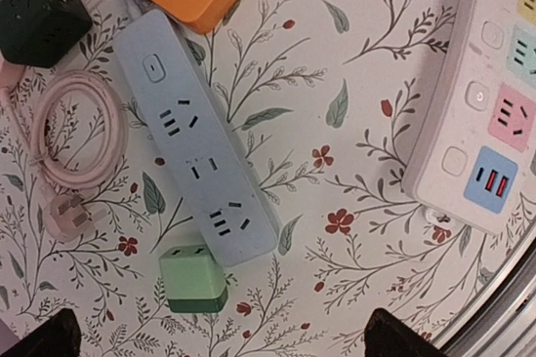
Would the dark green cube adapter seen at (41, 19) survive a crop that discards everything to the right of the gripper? Yes.
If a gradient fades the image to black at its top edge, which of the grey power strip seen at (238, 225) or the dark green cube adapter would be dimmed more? The dark green cube adapter.
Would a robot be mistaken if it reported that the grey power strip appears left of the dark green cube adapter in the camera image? Yes.
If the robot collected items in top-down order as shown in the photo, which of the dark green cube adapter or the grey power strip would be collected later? The grey power strip.
